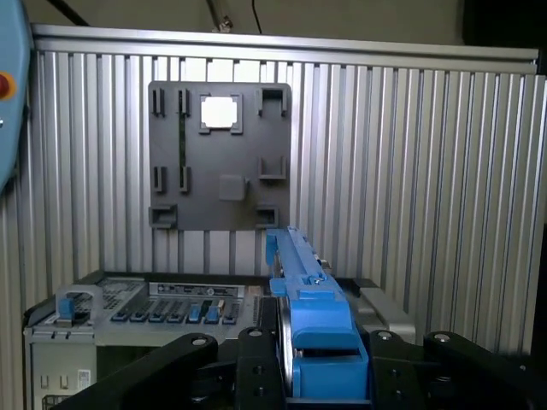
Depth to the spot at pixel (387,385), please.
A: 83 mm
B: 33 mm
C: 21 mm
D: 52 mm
A
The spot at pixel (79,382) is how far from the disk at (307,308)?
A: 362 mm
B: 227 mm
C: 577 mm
A
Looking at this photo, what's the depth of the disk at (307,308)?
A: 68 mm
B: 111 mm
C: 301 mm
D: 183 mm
B
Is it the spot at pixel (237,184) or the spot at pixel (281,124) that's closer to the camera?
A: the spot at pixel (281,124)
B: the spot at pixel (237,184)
B
